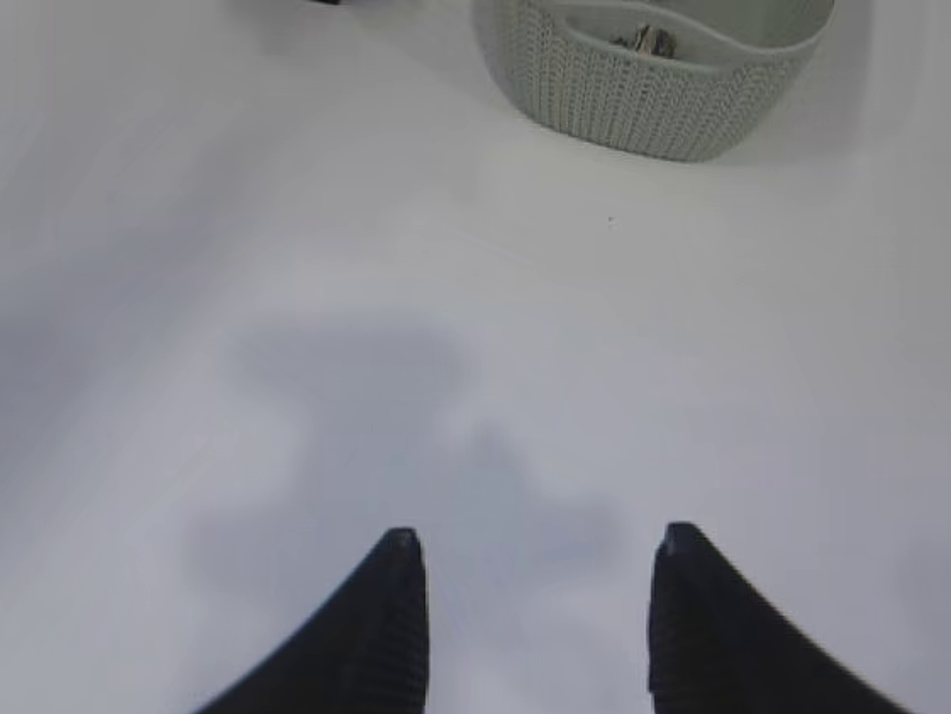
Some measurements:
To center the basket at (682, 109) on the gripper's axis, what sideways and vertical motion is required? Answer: Right 0.071 metres / up 0.027 metres
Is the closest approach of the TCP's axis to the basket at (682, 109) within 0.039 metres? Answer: No
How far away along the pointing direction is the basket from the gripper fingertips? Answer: 0.287 metres
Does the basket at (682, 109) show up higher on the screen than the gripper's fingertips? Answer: Yes
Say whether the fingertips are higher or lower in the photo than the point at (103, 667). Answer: Higher
